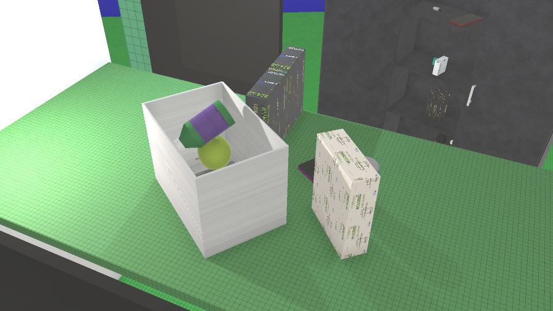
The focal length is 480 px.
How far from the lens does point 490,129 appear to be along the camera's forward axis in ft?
7.64

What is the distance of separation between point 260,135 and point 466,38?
1.78 meters

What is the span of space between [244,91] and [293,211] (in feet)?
4.43

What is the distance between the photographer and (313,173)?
122.1 cm

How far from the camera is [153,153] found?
3.719 ft

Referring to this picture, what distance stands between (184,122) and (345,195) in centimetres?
45.7

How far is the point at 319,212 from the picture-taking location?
108.6cm

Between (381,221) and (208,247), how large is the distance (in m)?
0.40

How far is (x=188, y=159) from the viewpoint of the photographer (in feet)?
4.04

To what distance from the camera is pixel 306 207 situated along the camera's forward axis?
1134 millimetres

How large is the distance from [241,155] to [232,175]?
0.28 meters

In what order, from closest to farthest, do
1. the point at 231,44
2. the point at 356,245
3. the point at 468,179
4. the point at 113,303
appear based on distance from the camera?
the point at 113,303 < the point at 356,245 < the point at 468,179 < the point at 231,44

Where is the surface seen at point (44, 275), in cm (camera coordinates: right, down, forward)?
(-34.7, 18.0, 72.3)

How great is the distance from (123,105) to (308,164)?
62.4 cm

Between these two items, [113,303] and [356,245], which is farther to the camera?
[356,245]

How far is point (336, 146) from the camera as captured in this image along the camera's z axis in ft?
3.17

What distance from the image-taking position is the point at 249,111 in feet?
3.50

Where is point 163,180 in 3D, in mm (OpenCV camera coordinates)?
(-265, 59, 1133)

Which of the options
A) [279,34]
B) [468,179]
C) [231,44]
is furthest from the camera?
[231,44]

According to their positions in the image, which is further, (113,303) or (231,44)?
(231,44)

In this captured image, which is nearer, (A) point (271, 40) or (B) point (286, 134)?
(B) point (286, 134)

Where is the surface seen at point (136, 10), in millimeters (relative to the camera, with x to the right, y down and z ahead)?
(-745, -771, 2569)

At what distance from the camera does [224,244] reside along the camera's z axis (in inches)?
40.08
